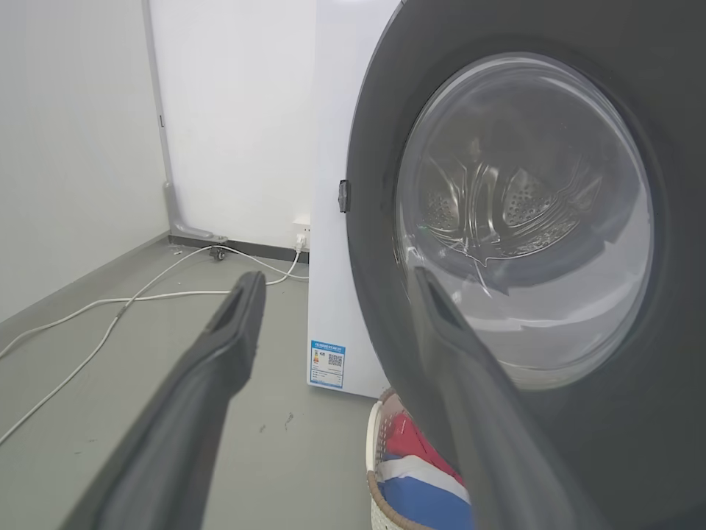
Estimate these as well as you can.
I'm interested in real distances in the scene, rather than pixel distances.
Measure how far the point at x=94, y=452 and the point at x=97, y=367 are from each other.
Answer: 9.5 inches
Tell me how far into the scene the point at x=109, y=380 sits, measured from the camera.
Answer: 31.1 inches
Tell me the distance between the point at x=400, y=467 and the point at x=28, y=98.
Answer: 41.1 inches
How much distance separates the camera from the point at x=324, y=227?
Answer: 23.4 inches
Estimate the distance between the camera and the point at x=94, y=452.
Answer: 25.3 inches
